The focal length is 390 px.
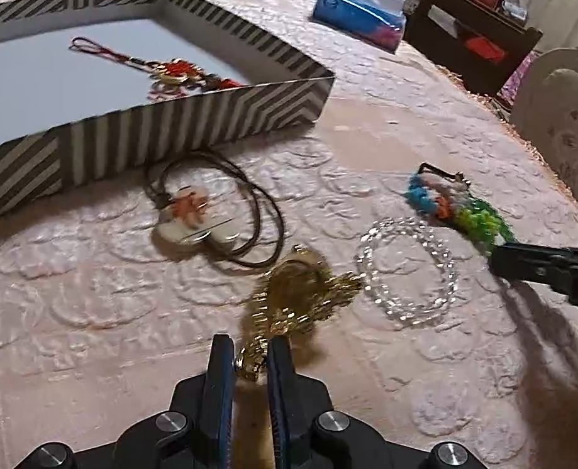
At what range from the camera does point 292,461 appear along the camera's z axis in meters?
0.067

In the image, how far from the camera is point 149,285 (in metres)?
0.140

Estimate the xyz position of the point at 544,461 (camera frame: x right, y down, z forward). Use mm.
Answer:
(133, 109, 138)

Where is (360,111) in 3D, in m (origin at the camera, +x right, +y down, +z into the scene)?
(0.060, -0.102, 0.308)

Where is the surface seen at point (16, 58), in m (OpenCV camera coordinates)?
(-0.203, -0.141, 0.220)

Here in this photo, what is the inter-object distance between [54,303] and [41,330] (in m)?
0.012

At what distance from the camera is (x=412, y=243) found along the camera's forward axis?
0.692 feet

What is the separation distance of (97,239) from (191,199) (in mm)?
46

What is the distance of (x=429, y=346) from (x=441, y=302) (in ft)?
0.100

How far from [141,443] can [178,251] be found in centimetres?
9.9

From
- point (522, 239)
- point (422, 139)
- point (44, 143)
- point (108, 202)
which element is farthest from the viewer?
point (422, 139)

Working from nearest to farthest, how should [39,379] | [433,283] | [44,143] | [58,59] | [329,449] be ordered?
1. [329,449]
2. [39,379]
3. [44,143]
4. [433,283]
5. [58,59]

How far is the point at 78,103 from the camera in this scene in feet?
0.664

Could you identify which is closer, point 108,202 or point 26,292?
point 26,292

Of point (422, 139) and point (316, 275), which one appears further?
point (422, 139)

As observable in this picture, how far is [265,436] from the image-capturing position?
11.6 cm

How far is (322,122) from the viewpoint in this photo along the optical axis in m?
0.272

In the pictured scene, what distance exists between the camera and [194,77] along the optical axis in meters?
0.248

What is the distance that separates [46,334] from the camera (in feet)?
0.367

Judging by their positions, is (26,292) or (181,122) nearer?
(26,292)

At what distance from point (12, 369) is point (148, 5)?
355mm

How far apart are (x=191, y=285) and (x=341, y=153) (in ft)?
0.478

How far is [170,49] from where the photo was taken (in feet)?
0.935
